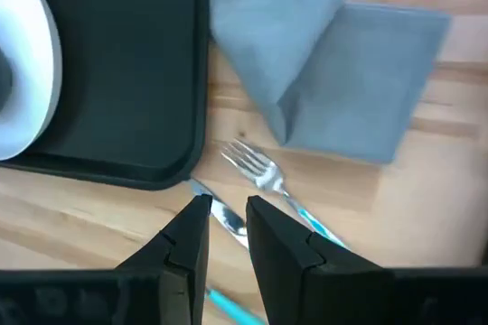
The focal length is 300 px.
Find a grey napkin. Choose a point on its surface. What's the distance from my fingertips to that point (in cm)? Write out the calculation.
Where the fingertips would meet: at (233, 213), depth ~ 10.9 cm
Grey napkin: at (330, 58), depth ~ 24.3 cm
Forward = object depth - fingertip depth = 24.3 - 10.9 = 13.4 cm
Right of the fingertips ~ 9.4 cm
Down from the fingertips ~ -10.6 cm
Distance = sqrt(forward**2 + right**2 + down**2) = sqrt(13.4**2 + 9.4**2 + (-10.6)**2) = 19.5 cm
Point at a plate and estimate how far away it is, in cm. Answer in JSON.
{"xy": [17, 21], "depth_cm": 35.0}
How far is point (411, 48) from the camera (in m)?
0.22
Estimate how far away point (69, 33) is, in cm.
33.7
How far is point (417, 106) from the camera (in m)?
0.23
